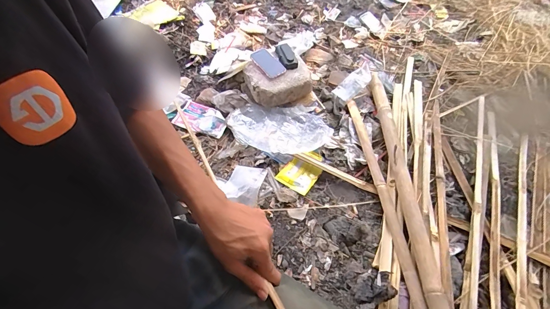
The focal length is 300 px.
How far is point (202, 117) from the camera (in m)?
0.991
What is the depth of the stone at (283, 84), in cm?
103.4
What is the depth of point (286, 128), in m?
0.953
